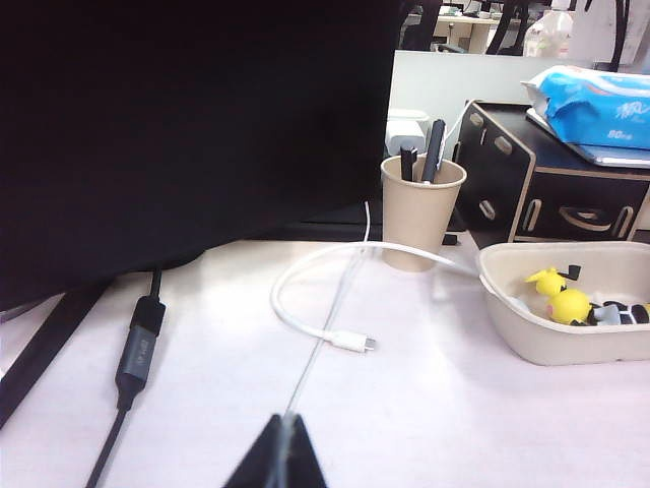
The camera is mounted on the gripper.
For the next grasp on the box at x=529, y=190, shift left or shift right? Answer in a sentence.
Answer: I'm going with right.
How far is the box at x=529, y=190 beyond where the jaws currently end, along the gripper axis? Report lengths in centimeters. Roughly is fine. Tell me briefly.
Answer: 30 cm along the approach axis.
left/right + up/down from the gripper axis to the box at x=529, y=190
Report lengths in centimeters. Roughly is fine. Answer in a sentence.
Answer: The gripper should go 17 cm to the right and 7 cm down.
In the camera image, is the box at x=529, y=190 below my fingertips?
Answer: No.
